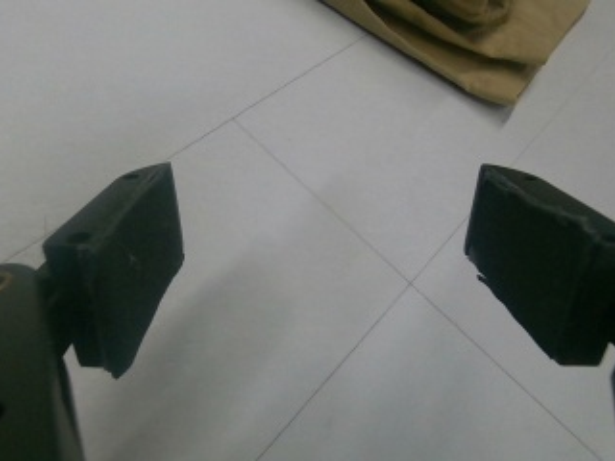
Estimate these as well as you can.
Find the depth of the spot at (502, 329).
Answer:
14.8 cm.
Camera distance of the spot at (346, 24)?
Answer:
Estimated at 20.5 cm.
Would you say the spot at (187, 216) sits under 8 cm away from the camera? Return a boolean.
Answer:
False
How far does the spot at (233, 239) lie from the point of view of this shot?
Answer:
That's 14.2 cm.
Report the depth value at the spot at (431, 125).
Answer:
Depth: 18.6 cm.
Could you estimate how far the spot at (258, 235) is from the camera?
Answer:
Looks like 14.5 cm.
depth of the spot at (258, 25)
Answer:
Close to 18.9 cm.
